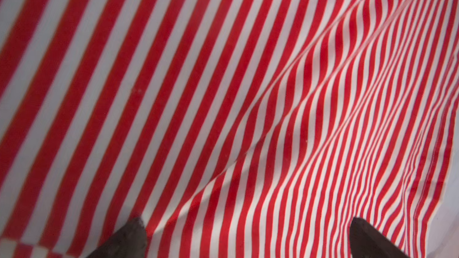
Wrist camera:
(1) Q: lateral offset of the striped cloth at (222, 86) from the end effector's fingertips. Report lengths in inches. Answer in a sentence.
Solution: The TCP must translate sideways to align with the striped cloth, by 0.5 inches left.
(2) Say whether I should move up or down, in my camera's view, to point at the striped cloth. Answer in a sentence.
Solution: Judging by the wrist camera, the tool tip reaches alignment with the striped cloth by moving up.
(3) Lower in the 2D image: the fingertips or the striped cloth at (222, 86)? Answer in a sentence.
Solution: In the 2D image, the fingertips appear lower than the striped cloth at (222, 86).
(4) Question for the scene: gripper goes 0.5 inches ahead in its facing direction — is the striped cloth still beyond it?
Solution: Yes.
